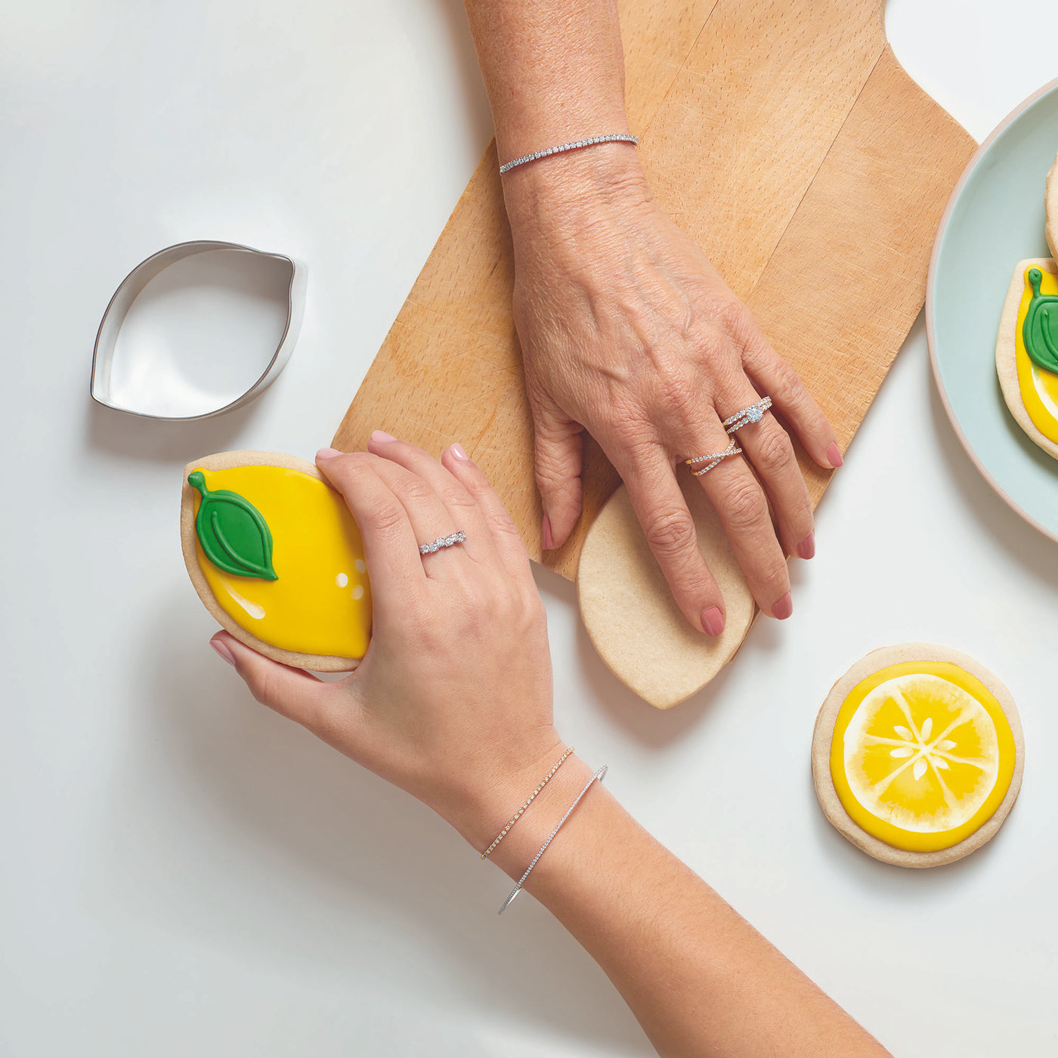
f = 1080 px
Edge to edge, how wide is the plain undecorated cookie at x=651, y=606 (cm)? 6.4
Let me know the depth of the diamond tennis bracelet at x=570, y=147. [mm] 393
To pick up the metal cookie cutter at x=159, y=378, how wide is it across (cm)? 6.9
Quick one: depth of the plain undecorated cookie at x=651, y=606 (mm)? 417
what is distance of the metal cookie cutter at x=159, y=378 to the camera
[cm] 43.6
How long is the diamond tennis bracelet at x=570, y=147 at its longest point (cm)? 5.2
